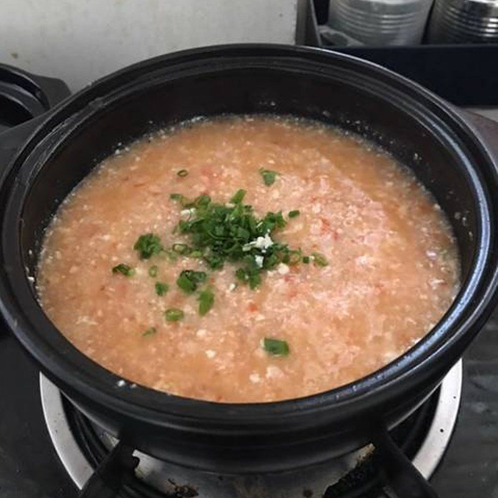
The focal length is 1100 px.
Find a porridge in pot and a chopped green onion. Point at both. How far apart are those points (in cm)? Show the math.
Porridge in pot: pixel (248, 259), depth ≈ 55.0 cm
Chopped green onion: pixel (190, 280), depth ≈ 54.3 cm
Offset in the image plane ≈ 3.0 cm
Depth offset = 55.0 - 54.3 = 0.7 cm
Total distance = √(offset in the image plane² + depth offset²) = √(3.0² + 0.7²) = 3.1 cm
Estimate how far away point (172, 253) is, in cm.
56.3
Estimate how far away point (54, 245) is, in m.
0.573
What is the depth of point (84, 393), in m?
0.447
